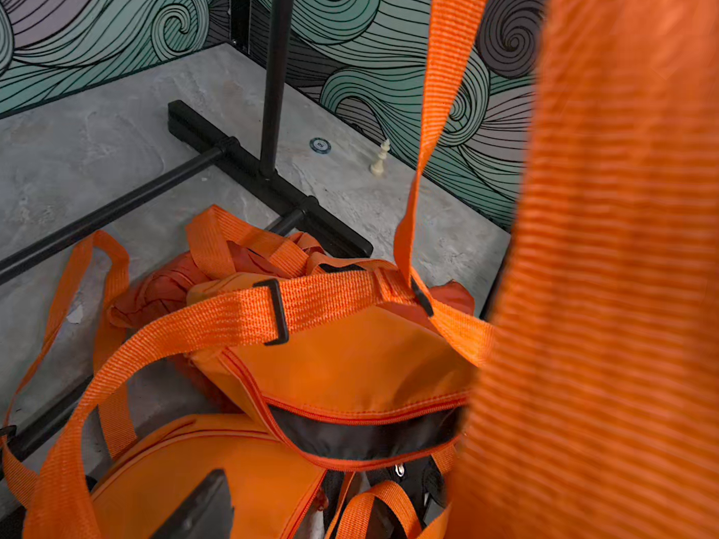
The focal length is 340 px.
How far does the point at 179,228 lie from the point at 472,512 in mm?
485

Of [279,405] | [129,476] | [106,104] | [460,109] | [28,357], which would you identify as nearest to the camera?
[279,405]

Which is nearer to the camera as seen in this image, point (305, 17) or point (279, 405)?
point (279, 405)

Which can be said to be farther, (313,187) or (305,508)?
(313,187)

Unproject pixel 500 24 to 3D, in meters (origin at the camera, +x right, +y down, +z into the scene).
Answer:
(0.224, -0.364, 0.569)

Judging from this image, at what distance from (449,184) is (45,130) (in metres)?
0.699

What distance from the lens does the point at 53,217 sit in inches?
16.43

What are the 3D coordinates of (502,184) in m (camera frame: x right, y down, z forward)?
(0.286, -0.158, 0.707)

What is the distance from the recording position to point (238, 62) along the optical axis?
0.731m

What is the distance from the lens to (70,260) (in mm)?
392

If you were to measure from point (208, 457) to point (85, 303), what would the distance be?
240 mm

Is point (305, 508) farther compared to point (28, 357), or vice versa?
point (28, 357)

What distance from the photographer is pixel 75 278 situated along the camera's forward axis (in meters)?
0.382

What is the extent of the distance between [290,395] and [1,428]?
27.1 centimetres

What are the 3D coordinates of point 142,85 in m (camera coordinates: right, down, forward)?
(-0.382, -0.302, 0.604)

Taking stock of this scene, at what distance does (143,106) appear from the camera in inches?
22.59

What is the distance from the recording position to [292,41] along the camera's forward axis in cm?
75.4

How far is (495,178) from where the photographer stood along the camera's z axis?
70.7 cm

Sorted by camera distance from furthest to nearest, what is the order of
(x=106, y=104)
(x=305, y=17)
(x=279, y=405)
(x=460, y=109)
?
(x=305, y=17) → (x=460, y=109) → (x=106, y=104) → (x=279, y=405)

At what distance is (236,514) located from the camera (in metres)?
0.236

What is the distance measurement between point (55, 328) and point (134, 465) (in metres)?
0.188

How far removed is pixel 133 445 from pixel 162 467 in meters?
0.069

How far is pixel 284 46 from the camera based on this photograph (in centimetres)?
38.8
